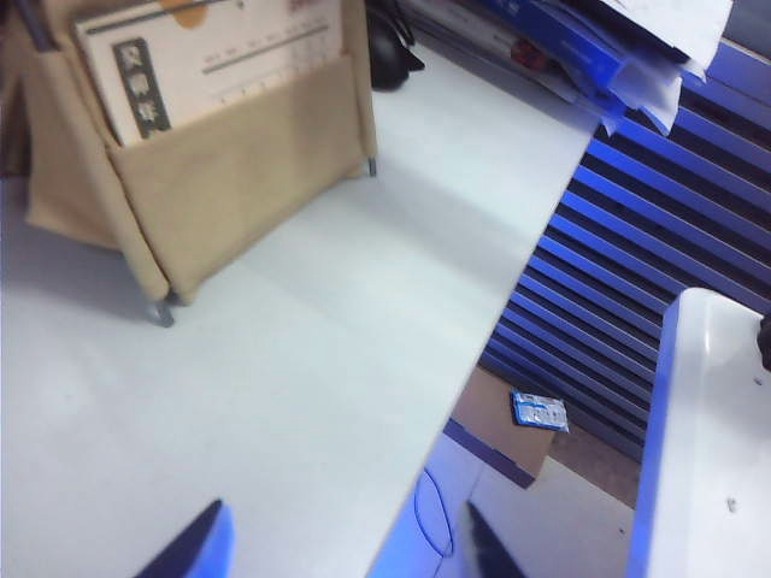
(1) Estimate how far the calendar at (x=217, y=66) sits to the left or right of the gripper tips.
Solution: Left: 8 cm.
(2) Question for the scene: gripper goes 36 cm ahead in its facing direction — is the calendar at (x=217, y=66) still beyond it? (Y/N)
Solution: N.
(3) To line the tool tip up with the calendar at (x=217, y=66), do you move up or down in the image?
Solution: Up.
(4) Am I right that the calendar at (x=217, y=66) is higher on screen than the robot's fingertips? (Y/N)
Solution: Y.
